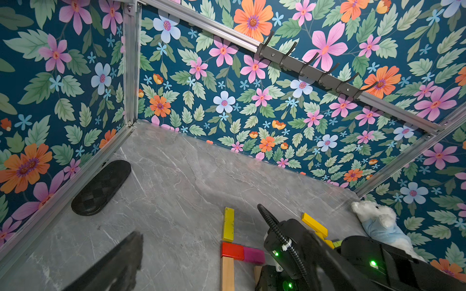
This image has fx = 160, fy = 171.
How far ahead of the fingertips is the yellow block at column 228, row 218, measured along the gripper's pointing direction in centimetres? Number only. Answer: 27.3
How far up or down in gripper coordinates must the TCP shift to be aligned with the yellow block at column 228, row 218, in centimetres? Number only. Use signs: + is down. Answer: 30.4
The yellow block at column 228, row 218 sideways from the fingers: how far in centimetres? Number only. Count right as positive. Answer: 1.1
